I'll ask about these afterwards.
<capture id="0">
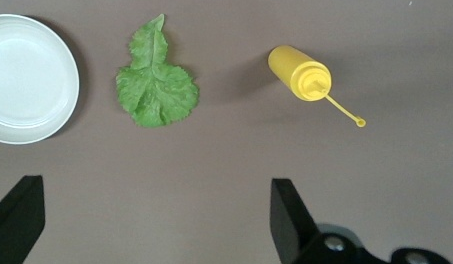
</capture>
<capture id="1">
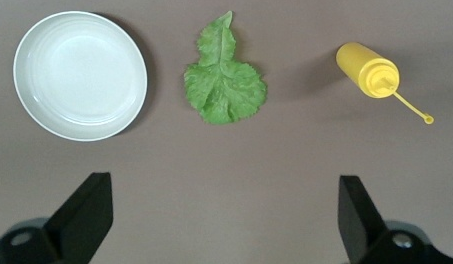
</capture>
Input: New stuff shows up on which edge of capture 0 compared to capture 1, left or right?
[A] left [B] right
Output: [B] right
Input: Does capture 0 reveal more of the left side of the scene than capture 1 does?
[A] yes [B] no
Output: [B] no
